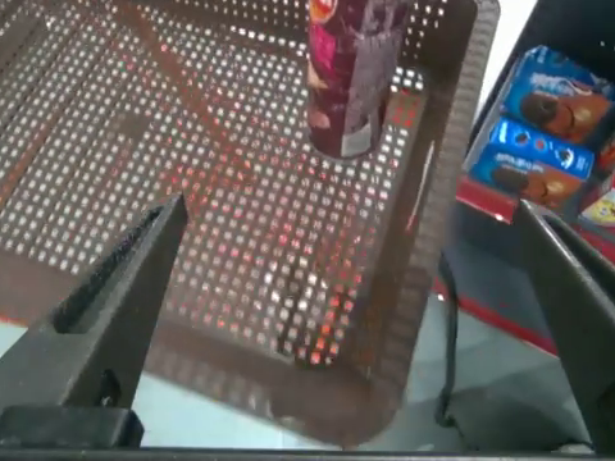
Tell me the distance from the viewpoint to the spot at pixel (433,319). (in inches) 42.1
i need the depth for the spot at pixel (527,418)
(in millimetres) 1016
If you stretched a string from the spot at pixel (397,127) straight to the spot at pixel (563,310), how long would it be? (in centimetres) 30.1
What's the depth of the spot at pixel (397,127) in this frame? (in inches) 14.9
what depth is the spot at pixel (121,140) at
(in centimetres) 39.3
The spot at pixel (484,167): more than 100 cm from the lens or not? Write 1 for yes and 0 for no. 0
